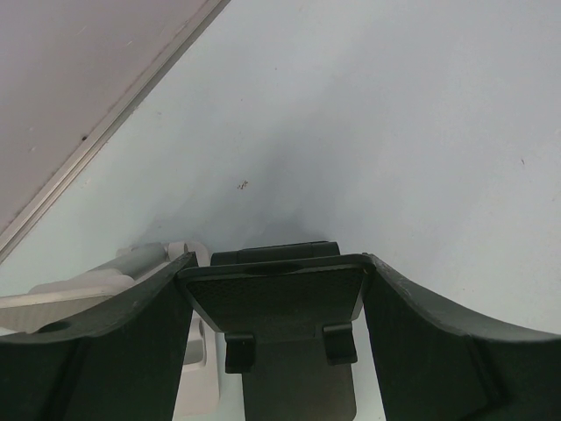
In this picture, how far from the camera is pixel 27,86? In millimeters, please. 229 millimeters
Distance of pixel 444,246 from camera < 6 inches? nope
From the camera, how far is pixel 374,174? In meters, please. 0.243 meters
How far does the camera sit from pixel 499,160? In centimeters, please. 24.2 centimeters
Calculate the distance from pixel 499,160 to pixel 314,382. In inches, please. 7.8 inches
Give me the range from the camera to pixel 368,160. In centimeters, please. 24.5 centimeters
